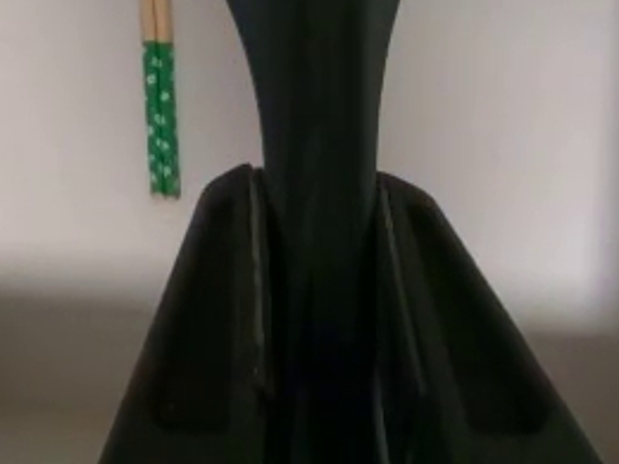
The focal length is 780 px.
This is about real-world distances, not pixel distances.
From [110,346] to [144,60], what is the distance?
0.146 metres

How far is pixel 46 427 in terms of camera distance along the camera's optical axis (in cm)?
37.3

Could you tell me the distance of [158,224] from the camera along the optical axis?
0.391m

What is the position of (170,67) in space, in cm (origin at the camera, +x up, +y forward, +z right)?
(7.9, 37.1, -6.8)

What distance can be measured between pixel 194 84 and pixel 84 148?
65 millimetres

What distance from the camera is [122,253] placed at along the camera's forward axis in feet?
1.287

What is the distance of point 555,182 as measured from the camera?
36.4 cm

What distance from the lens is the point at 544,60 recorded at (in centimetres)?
35.3

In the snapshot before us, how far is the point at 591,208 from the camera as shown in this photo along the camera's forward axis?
364 millimetres

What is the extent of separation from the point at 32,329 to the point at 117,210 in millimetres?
77

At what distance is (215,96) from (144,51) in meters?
0.042

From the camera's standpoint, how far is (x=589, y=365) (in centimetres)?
38.1

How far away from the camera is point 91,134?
38.5 centimetres

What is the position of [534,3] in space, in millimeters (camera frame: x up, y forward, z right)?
(101, 348, 98)

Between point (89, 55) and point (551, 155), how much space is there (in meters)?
0.225

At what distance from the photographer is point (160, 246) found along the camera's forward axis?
15.44 inches

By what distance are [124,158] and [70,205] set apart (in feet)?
0.122

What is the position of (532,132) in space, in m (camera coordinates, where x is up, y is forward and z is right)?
(0.046, 0.360, 0.100)
